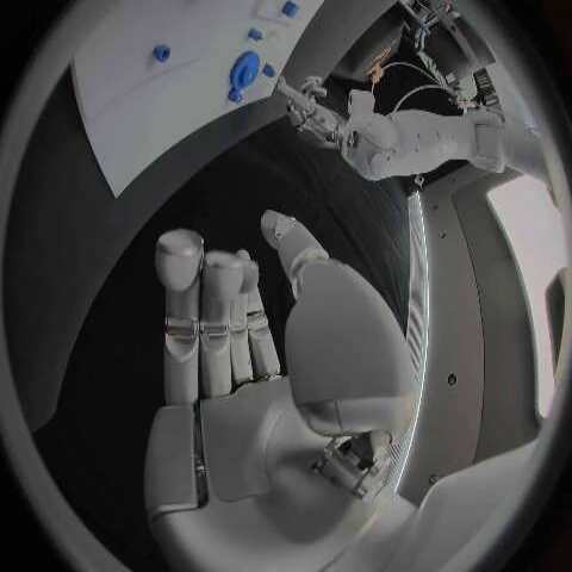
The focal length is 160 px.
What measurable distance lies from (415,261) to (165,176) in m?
2.124

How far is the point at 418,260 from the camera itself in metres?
1.418

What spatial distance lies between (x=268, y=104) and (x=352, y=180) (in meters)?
1.092

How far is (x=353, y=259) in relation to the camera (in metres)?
0.965

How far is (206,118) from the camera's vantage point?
8.16 inches

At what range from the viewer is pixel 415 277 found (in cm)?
135.5

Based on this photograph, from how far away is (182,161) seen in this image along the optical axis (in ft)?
0.811

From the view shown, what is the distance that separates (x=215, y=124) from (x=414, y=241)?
7.385 ft

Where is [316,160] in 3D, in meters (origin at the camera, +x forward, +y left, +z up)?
(0.998, -0.252, 0.710)

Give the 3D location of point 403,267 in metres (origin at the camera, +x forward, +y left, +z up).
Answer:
(1.341, -1.237, 0.140)

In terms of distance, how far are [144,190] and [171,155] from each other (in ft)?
0.216

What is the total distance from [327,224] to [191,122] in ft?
2.760

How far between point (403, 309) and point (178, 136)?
166.6 centimetres

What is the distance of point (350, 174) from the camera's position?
119.4 cm

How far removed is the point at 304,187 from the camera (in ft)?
2.886

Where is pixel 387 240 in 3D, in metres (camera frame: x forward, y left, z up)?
(1.269, -0.988, 0.331)

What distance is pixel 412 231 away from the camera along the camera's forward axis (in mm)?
1659

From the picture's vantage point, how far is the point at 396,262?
50.08 inches
